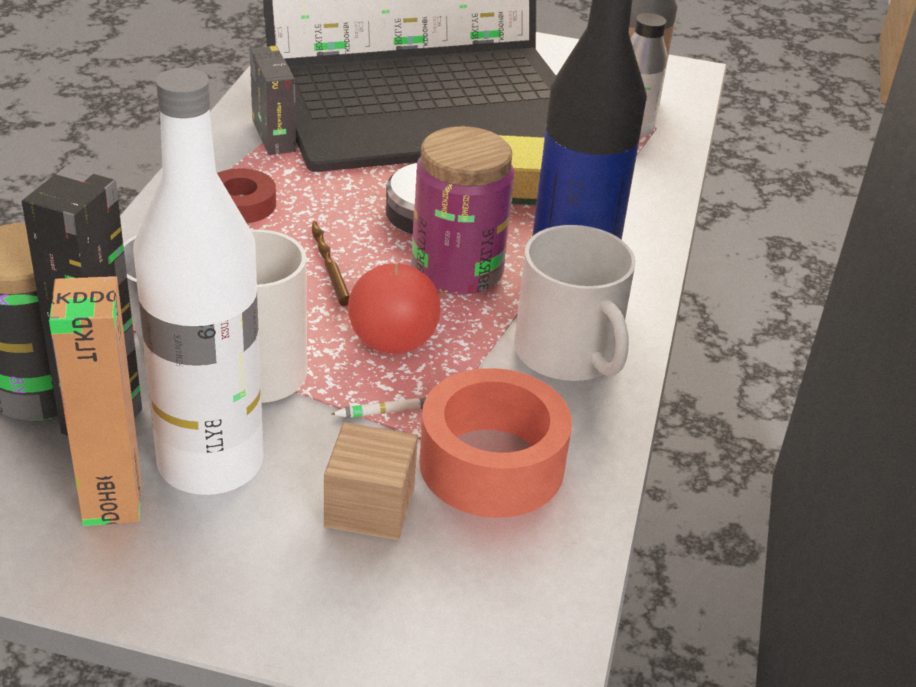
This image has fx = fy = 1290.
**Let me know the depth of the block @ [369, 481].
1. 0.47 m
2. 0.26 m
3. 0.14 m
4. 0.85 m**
4

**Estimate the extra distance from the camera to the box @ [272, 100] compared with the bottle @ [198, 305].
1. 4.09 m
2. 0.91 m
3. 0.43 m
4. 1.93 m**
3

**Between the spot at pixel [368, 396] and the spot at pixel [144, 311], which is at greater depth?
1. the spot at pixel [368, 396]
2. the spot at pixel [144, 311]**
1

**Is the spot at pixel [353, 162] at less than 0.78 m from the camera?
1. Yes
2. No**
2

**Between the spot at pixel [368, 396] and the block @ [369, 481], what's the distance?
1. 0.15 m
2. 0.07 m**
1

